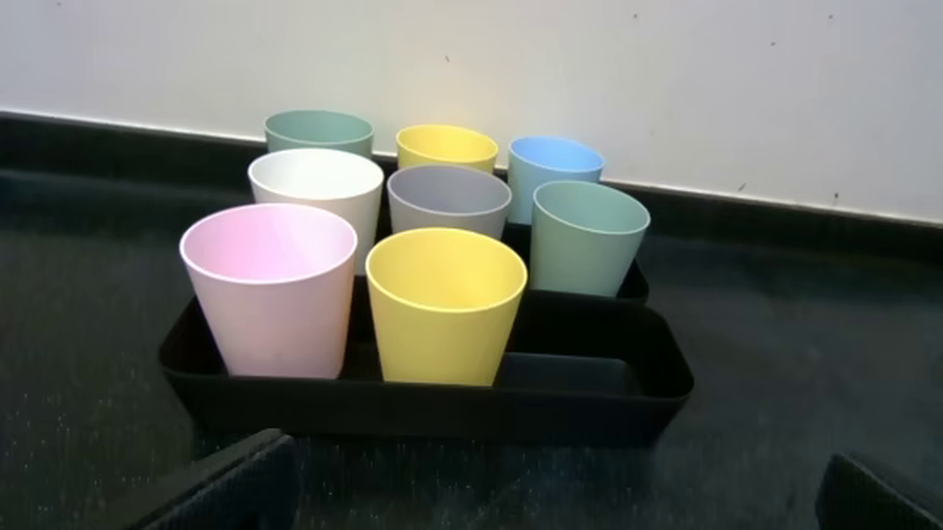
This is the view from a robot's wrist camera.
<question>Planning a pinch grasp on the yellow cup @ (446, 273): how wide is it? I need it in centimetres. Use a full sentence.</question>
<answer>The real-world width of the yellow cup @ (446, 273) is close to 6.6cm.</answer>
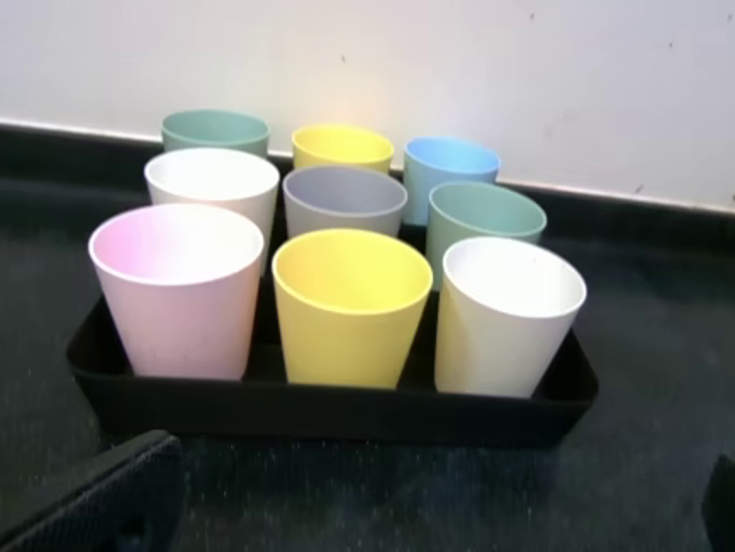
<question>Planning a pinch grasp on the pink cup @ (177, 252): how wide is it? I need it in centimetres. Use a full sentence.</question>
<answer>The real-world width of the pink cup @ (177, 252) is close to 6.5cm.</answer>
